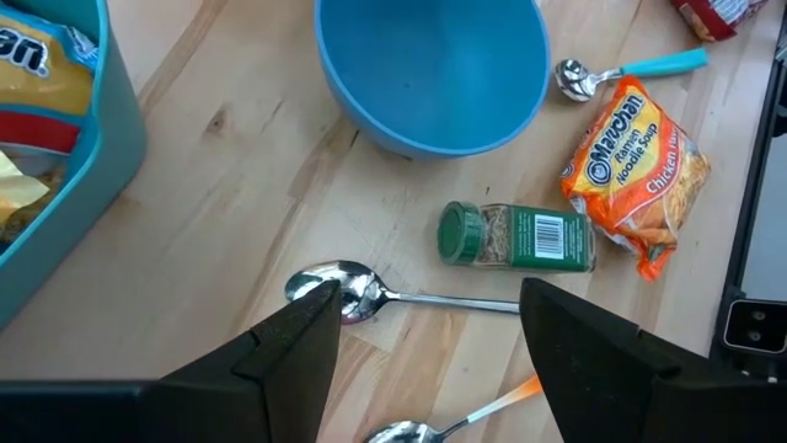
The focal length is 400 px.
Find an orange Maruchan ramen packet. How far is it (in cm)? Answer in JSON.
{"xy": [635, 174], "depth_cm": 30.7}
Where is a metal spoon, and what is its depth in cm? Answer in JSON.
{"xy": [367, 294], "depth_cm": 26.4}
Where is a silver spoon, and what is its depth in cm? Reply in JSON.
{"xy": [578, 81], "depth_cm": 33.5}
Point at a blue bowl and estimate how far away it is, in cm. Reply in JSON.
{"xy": [435, 63], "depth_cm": 30.1}
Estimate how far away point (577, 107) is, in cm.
34.7
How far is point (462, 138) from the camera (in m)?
0.28
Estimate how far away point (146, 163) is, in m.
0.24
